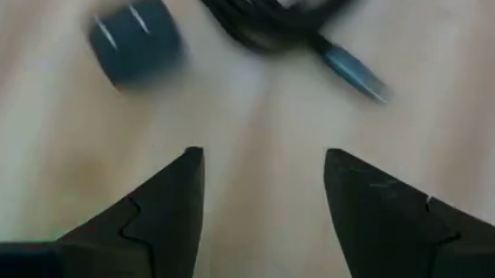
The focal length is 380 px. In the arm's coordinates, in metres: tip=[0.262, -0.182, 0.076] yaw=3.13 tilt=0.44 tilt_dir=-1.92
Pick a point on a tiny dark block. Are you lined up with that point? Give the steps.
Tiny dark block: at (133, 42)
Where the gripper would land: (231, 148)
Offset right in the picture ≈ -0.041 m
Offset up in the picture ≈ 0.042 m
Picture right, in the arm's axes = (cos(yaw), sin(yaw)) = (cos(3.13), sin(3.13)) = (-1.000, 0.012)
Picture up, in the arm's axes = (-sin(yaw), cos(yaw)) = (-0.012, -1.000)
Move = offset right * picture right + offset up * picture up = -0.041 * (-1.000, 0.012) + 0.042 * (-0.012, -1.000) = (0.040, -0.042) m
Target = tip + move = (0.262, -0.182) + (0.040, -0.042) = (0.302, -0.224) m
Length of the move = sqrt(0.040^2 + (-0.042)^2) = 0.058 m
Lined up (within 0.02 m)? 0.058 >= 0.02, so no
